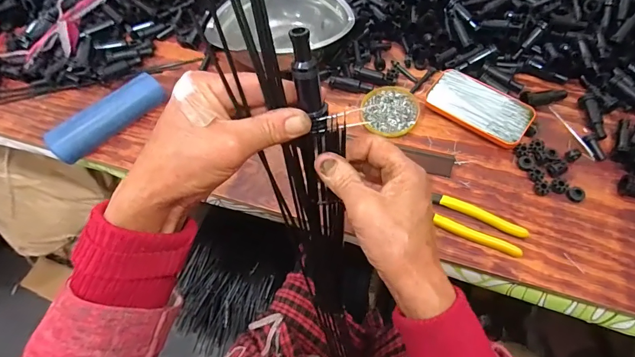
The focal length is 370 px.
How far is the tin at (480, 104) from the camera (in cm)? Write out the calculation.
Edge pixels: (433, 84), (526, 132)
True size: about 14.9 cm
Size in the image = sqrt((526 - 433)^2 + (132 - 84)^2) = 105 px
Distance = focal length * true size / size in the image = 370 * 14.9 / 105 = 52.5 cm
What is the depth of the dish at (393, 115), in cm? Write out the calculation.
Edge pixels: (360, 107), (419, 107)
True size: about 8.6 cm
Size in the image = 419 - 360 = 59 px
Distance = focal length * true size / size in the image = 370 * 8.6 / 59 = 53.9 cm
